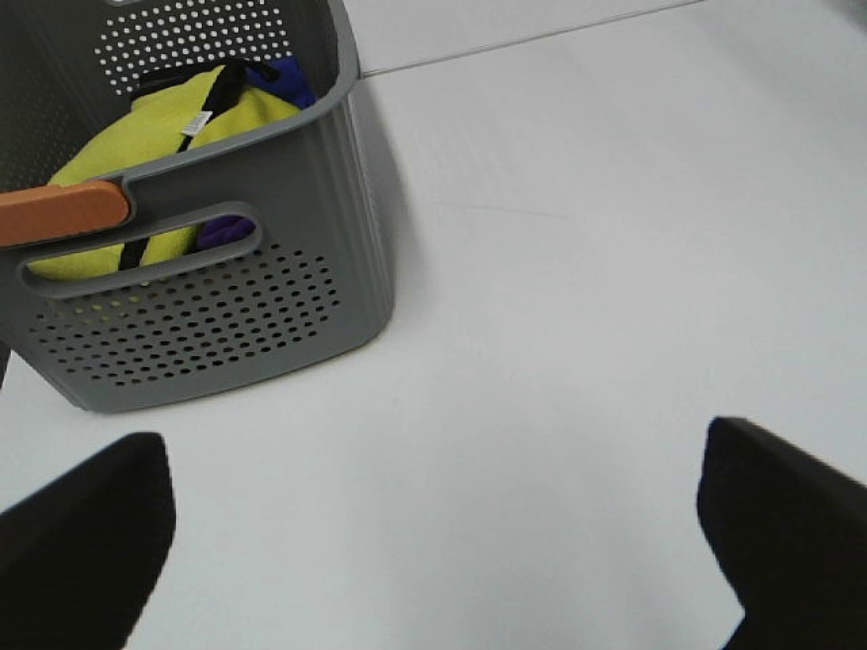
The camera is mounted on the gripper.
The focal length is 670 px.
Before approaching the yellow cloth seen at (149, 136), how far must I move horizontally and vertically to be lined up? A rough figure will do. left by 188 mm, up by 11 mm
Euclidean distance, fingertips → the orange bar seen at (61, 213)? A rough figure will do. 241 mm
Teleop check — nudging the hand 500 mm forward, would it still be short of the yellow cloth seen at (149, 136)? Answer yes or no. no
